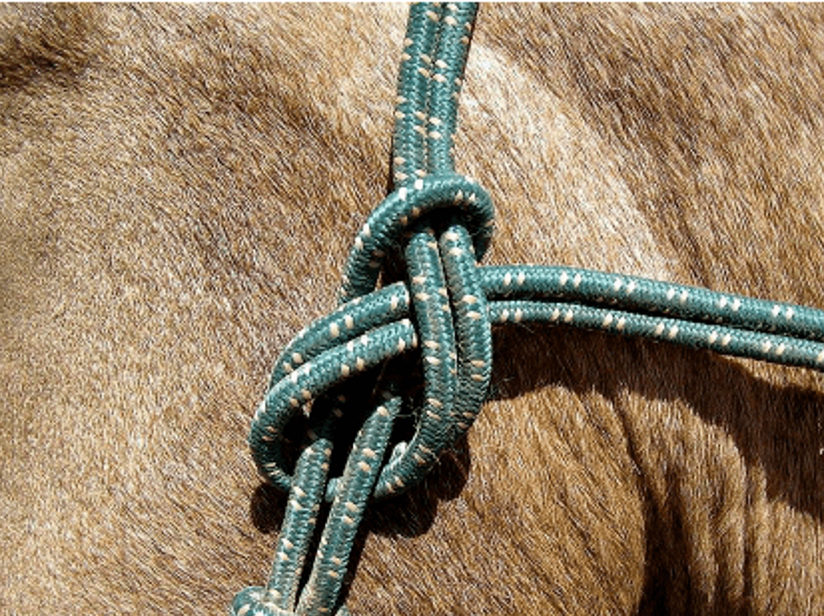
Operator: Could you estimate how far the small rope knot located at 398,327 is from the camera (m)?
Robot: roughly 0.301 m
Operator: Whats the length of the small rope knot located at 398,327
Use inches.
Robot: roughly 2.9 in
